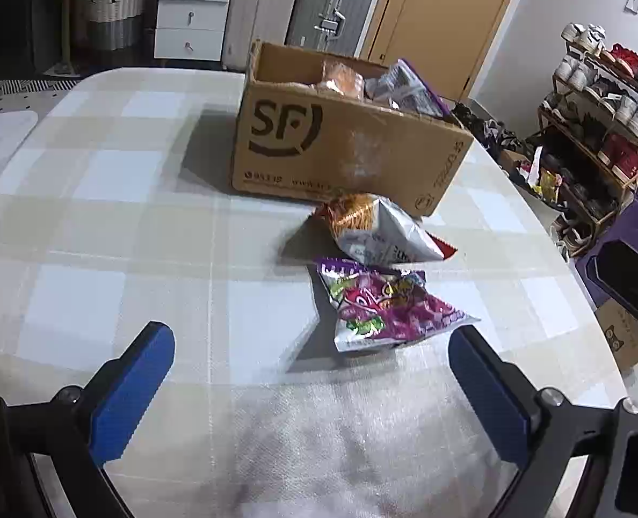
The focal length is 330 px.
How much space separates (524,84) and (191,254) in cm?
295.7

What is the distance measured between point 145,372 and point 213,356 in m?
0.12

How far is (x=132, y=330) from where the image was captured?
189 millimetres

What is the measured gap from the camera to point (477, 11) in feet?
6.74

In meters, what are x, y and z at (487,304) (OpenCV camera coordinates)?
(0.164, 0.047, 0.291)

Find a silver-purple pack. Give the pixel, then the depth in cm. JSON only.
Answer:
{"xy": [407, 89], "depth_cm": 31.5}

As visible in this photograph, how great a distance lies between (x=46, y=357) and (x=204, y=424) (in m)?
0.12

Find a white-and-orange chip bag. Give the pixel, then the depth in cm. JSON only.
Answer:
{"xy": [375, 229], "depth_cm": 24.8}

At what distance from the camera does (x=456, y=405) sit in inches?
8.43

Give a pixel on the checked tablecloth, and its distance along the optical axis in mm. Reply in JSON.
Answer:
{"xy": [106, 226], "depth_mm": 233}

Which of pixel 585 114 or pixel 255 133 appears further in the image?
pixel 585 114

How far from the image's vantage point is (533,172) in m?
1.08

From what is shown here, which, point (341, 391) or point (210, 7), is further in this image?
point (210, 7)

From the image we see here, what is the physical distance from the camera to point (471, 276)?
0.31m

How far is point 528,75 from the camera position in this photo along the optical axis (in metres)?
2.02

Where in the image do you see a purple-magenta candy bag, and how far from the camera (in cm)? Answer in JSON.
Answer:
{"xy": [385, 312], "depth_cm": 21.4}

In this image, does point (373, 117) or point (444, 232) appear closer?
point (373, 117)

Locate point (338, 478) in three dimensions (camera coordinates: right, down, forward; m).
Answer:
(0.012, 0.132, 0.167)

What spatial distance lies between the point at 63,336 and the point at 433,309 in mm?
253

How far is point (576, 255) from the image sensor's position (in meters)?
1.42

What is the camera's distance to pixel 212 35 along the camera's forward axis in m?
1.32

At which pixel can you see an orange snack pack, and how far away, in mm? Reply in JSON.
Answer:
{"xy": [342, 79], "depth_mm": 310}
